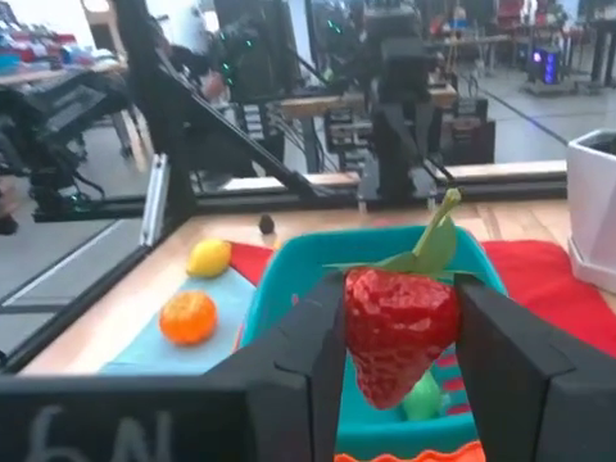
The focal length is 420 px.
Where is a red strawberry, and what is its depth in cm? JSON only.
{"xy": [402, 308], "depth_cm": 9.5}
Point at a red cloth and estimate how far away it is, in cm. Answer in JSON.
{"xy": [533, 265], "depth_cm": 46.8}
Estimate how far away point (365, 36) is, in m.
0.495
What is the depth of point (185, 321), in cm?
38.5
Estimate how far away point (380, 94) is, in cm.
47.0
